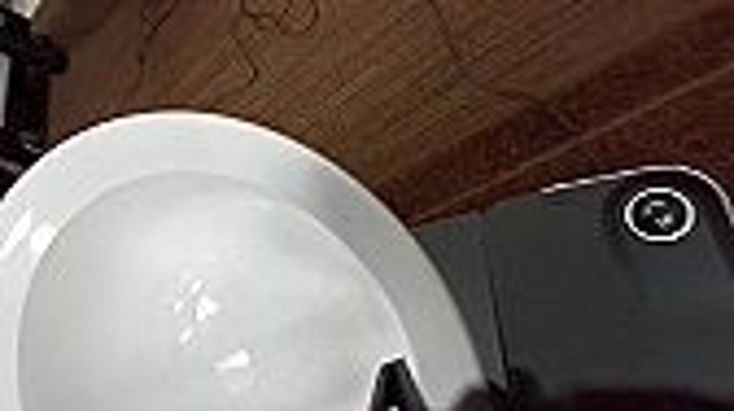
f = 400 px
Question: How far off is the white bowl at [207, 286] from whoever took this picture? Reply in plain English.
Answer: Along the camera's viewing axis, the white bowl at [207, 286] is 6.7 inches out.

Question: What's the distance to pixel [482, 50] from the camera position? Reply in plain English.
Answer: Pixel [482, 50] is at a depth of 32.0 inches.

Question: Find the distance between pixel [207, 330] and the camera. Reply in plain English.
Answer: The estimated depth of pixel [207, 330] from the camera is 6.7 inches.

Question: For pixel [587, 150] and pixel [128, 120], whose distance to the camera is larger? Reply in plain English.
Answer: Comparing pixel [587, 150] with pixel [128, 120], the object at greater depth is pixel [587, 150].

Question: How far does pixel [574, 41] lie from the point of view of this shot? Reply in plain English.
Answer: Pixel [574, 41] sits 28.3 inches from the camera.

